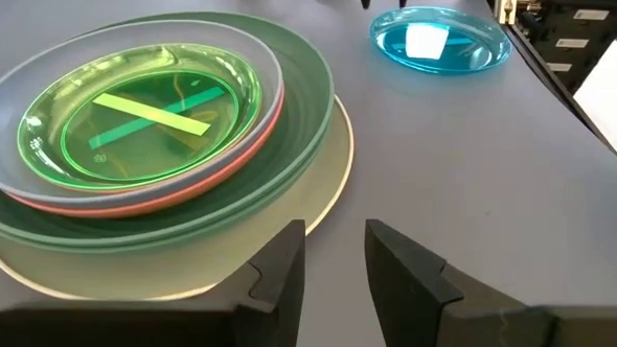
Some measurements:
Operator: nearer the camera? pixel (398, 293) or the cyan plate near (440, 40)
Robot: Pixel (398, 293).
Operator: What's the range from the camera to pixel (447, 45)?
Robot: 39.4 cm.
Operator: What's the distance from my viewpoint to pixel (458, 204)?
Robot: 24.2 cm.
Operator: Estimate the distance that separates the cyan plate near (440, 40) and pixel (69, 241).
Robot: 41.0 cm.
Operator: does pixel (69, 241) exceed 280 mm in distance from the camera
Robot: No.
